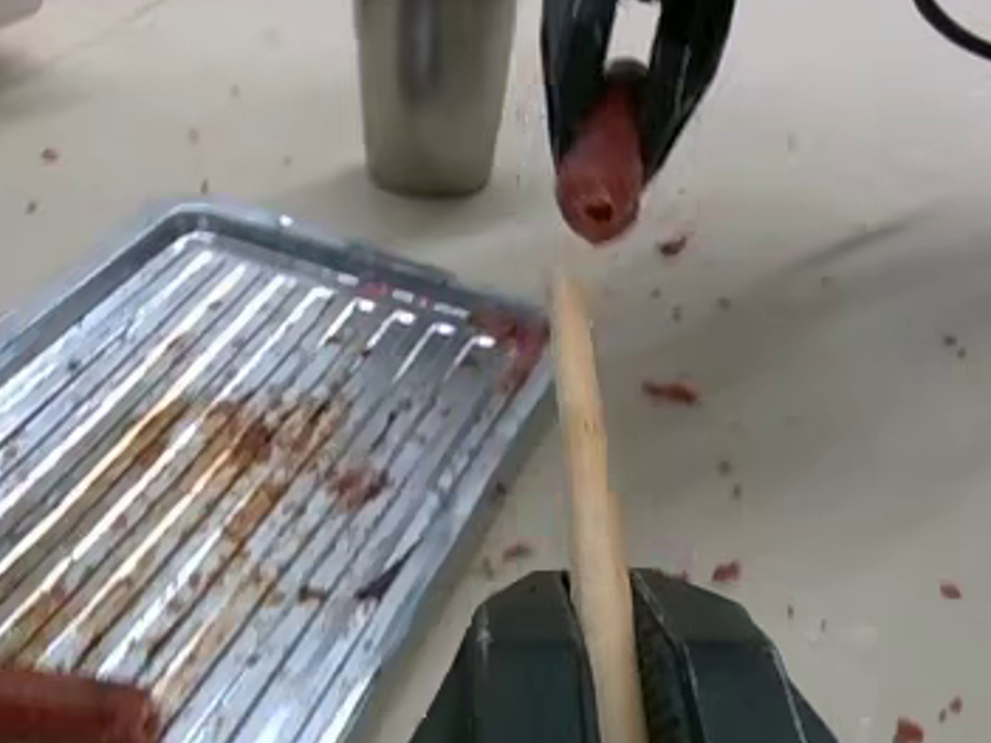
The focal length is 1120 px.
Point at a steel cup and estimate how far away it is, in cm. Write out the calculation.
Location: (439, 4)
Endpoints: (359, 49), (509, 49)
Apparent size = 509 - 359 = 150 px
True size: about 5.1 cm
Distance = focal length * true size / apparent size = 1120 * 5.1 / 150 = 38.1 cm
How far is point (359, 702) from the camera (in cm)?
21.6
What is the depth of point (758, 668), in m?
0.078
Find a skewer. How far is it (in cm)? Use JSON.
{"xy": [594, 509], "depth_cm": 10.2}
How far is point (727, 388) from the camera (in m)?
0.321
